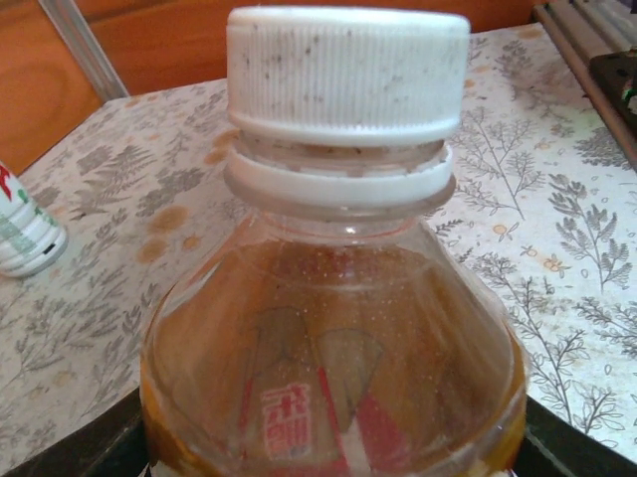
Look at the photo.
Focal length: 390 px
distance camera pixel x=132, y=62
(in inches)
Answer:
Close to 27.6 in.
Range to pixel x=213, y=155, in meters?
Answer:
About 0.446 m from the camera.
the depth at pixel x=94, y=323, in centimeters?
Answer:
Maybe 29.5 cm.
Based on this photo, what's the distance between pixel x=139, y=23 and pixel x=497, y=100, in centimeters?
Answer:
Approximately 59.1 cm.
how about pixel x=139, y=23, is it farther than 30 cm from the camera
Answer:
Yes
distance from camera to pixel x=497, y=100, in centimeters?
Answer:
I'd estimate 38.4 cm.
